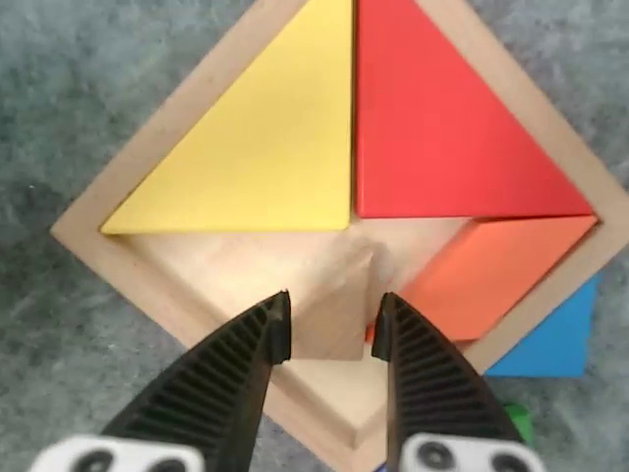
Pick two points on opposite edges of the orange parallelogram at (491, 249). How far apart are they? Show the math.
True size ≈ 2.6 cm
Opposite edges: (467, 225), (530, 289)
Size in the image = √((530 - 467)² + (289 - 225)²) = 90 px
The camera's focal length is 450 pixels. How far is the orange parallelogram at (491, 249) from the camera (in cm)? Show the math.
Depth = focal length · true size / size in the image = 450 · 2.6 / 90 = 13.0 cm
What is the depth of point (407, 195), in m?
0.124
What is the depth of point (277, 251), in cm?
13.7
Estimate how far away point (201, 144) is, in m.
0.121
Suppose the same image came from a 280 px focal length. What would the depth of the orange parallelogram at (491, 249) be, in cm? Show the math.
Depth = focal length · true size / size in the image = 280 · 2.6 / 90 = 8.1 cm
